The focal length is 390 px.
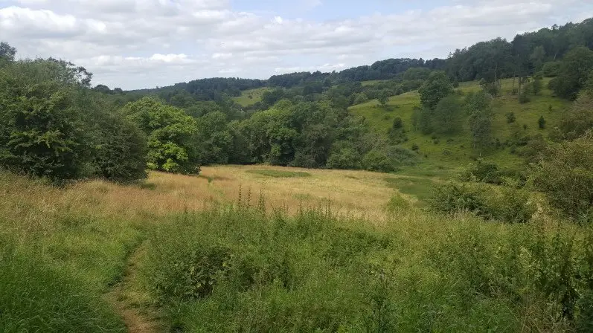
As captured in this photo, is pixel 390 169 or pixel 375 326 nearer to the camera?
pixel 375 326

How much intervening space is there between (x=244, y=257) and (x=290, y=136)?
57.9 m

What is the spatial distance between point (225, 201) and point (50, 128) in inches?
266

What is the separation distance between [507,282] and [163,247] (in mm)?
5664

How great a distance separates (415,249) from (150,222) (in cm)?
698

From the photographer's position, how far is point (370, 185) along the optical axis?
41219 mm

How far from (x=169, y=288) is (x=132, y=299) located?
0.62 meters

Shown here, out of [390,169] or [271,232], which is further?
[390,169]

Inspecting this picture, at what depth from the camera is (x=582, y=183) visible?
13344mm

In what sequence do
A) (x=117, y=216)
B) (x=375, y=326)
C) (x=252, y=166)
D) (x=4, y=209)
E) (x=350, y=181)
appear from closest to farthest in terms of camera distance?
(x=375, y=326), (x=4, y=209), (x=117, y=216), (x=350, y=181), (x=252, y=166)

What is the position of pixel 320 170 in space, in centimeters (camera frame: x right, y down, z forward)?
(344, 59, 5669)

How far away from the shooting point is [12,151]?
1305cm

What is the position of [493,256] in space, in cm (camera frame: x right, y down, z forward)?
(321, 147, 638)

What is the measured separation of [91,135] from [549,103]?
290 ft

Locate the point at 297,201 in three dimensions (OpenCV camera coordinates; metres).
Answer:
(0.04, 1.69, 18.80)

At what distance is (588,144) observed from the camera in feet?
46.2

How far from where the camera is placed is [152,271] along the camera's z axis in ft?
22.2

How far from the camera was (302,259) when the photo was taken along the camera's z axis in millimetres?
7047

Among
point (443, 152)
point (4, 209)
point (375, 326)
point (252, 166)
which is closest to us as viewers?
point (375, 326)

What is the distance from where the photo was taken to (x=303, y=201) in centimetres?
1911

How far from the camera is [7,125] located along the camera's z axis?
13.4 m

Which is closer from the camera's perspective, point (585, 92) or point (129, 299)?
point (129, 299)

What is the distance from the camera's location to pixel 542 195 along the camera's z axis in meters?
14.7
